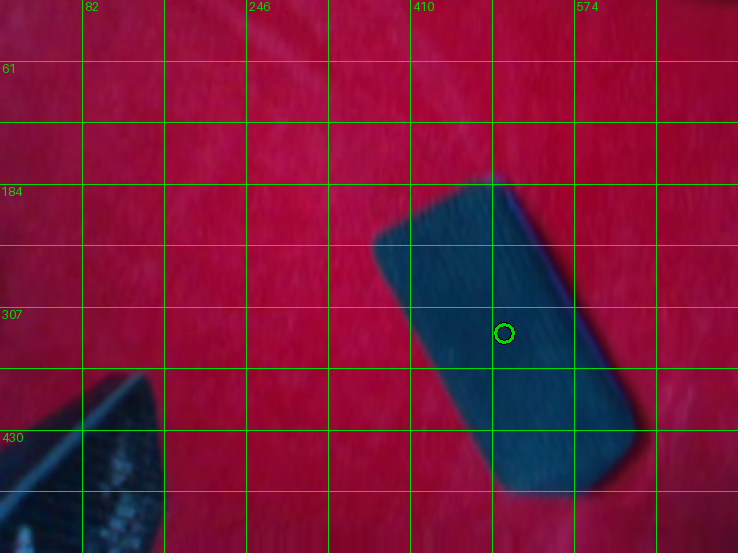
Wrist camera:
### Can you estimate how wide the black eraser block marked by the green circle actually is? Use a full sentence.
The breadth of the black eraser block marked by the green circle is about 5.5 centimetres.

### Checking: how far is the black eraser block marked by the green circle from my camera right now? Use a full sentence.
The distance from the camera to the black eraser block marked by the green circle is 31.8 centimetres.

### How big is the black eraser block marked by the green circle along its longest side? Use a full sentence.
The longest measurement of the black eraser block marked by the green circle is around 11.7 centimetres.

